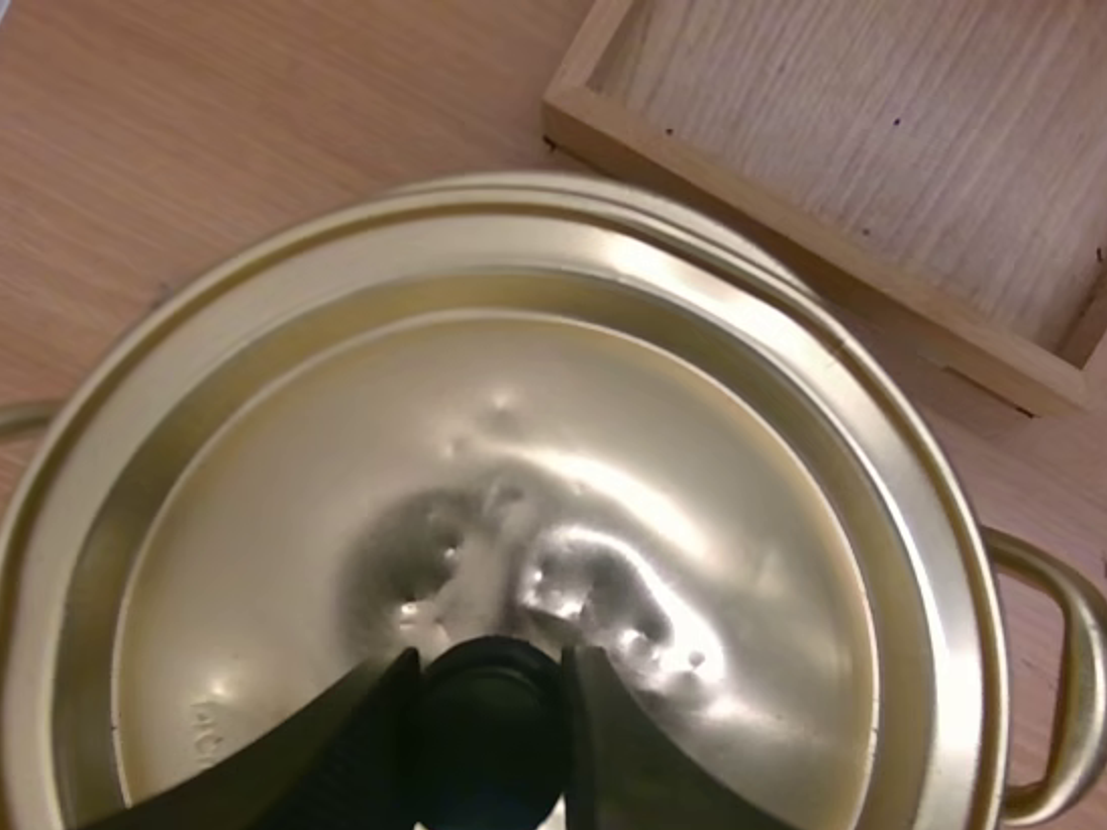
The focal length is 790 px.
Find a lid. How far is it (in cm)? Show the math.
Pixel: (532, 408)
Edges: (22, 488), (989, 580)
Size in the image = √((989 - 22)² + (580 - 488)²) = 971 px
Physical size ≈ 15.9 cm
Depth = focal length · physical size / size in the image = 790 · 15.9 / 971 = 12.9 cm
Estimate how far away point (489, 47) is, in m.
0.216
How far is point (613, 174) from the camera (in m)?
0.211
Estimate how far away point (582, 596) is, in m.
0.142
